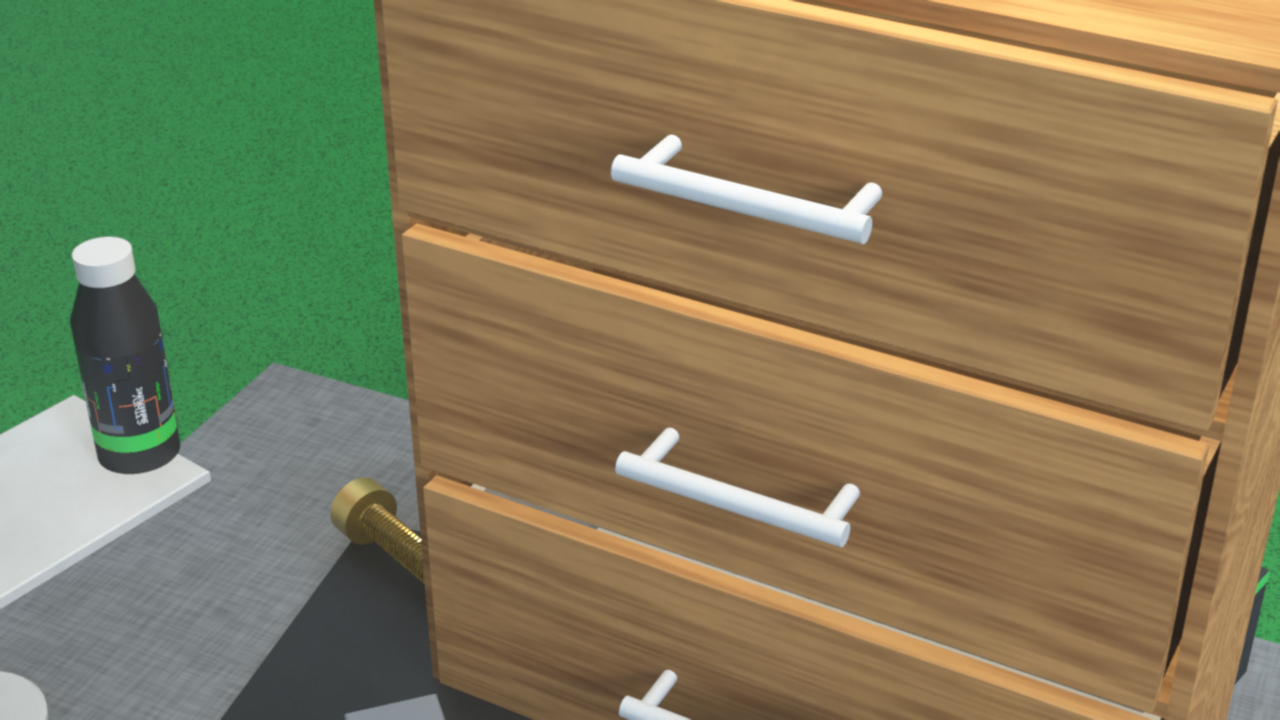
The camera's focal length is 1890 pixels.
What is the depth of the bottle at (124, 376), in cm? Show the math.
Actual span ≈ 13.3 cm
Opposite edges: (98, 238), (143, 472)
Span in the image = sqrt((143 - 98)^2 + (472 - 238)^2) = 238 px
Depth = focal length * actual span / span in the image = 1890 * 13.3 / 238 = 105.6 cm
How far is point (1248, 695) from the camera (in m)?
1.062
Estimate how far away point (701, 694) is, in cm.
95.4
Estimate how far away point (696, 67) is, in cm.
76.8
